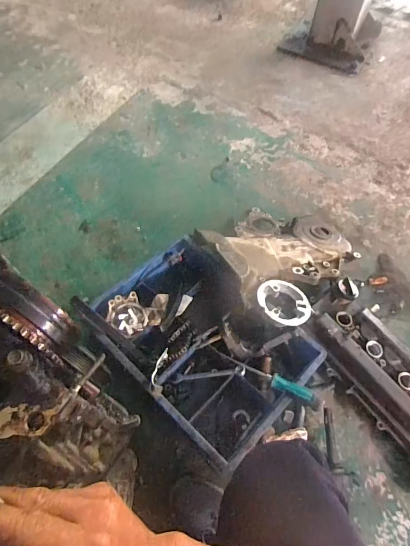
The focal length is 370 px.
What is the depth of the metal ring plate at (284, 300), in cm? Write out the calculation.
Endpoints: (258, 304), (310, 304)
Physical span ~ 11.8 cm
Span in the image = 310 - 258 = 52 px
Distance from the camera = focal length * physical span / span in the image = 370 * 11.8 / 52 = 84.0 cm
